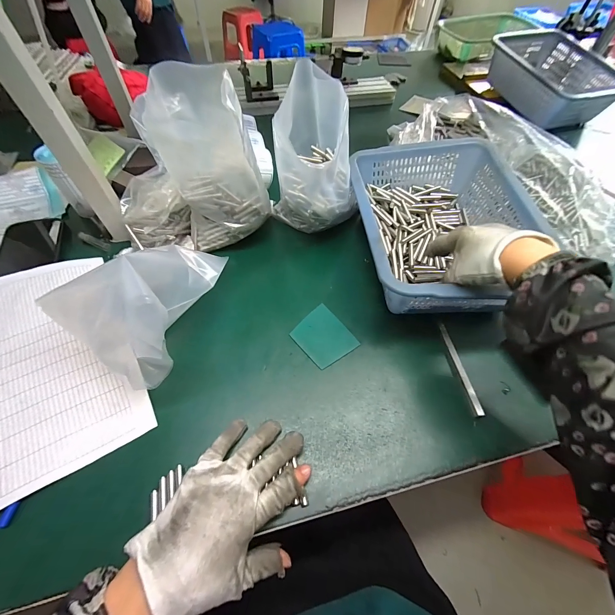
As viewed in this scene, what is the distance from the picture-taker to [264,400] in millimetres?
334

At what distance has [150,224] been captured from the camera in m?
0.444

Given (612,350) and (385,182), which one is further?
(385,182)

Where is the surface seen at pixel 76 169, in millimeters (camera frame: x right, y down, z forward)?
(-304, -182, 377)

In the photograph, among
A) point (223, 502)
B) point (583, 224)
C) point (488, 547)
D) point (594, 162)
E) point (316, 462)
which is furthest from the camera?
point (488, 547)

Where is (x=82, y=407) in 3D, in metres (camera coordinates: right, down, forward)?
(-0.253, 0.113, 0.321)

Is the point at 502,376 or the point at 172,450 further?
the point at 502,376

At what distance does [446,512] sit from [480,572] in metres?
0.156

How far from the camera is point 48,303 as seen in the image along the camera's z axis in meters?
0.266

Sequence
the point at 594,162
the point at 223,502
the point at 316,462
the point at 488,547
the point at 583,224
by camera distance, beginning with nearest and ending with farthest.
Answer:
the point at 223,502 → the point at 316,462 → the point at 583,224 → the point at 594,162 → the point at 488,547

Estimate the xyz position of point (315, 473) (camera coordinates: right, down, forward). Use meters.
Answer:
(0.008, 0.169, 0.291)

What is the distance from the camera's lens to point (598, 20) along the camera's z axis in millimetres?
815

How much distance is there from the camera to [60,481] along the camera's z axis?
28.6 centimetres

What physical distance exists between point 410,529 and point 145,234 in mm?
1073

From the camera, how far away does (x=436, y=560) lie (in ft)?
2.773

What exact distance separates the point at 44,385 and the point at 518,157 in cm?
89.8

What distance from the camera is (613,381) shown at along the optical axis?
0.186 meters

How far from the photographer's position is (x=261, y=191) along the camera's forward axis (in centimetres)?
41.8

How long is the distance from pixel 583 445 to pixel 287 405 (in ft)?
0.833

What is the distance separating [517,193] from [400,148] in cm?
19.2

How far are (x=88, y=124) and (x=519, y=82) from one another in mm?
1087

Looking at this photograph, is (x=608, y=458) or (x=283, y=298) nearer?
(x=608, y=458)

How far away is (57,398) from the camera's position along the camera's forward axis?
0.324 metres
